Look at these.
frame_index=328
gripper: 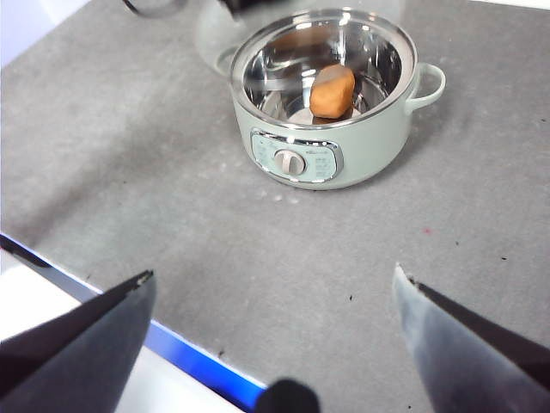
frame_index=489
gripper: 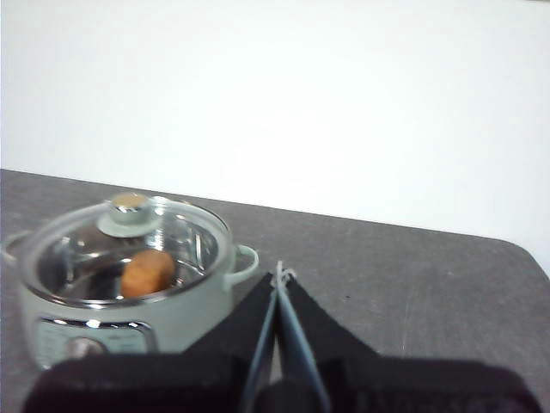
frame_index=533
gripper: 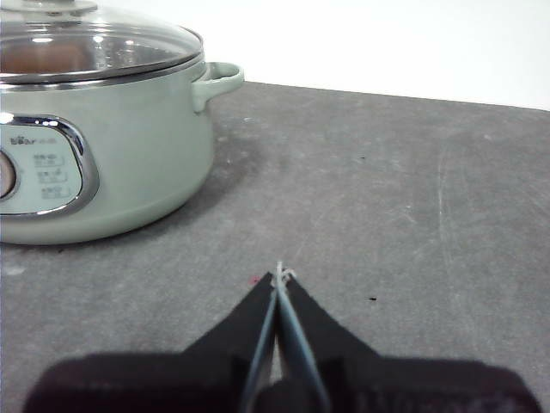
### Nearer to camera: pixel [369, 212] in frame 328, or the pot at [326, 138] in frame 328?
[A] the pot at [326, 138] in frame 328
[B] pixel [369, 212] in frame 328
A

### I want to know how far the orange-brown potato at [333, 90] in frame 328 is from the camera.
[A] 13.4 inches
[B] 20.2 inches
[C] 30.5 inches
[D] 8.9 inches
B

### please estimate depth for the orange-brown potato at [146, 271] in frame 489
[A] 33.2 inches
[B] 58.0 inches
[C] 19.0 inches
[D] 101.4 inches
C

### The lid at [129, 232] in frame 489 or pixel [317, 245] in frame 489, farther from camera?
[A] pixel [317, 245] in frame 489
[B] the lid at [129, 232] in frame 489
A

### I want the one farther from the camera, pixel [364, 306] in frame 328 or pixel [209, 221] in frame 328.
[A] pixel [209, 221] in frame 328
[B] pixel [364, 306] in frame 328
A

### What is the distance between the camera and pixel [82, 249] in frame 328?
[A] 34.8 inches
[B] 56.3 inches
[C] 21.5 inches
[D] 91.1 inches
C

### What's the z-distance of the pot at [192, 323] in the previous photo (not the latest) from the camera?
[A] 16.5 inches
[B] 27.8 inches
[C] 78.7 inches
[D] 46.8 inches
A

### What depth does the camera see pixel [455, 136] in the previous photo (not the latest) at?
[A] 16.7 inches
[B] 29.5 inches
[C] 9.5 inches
B

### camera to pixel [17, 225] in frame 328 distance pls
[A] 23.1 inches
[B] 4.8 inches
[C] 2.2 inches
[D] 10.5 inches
A

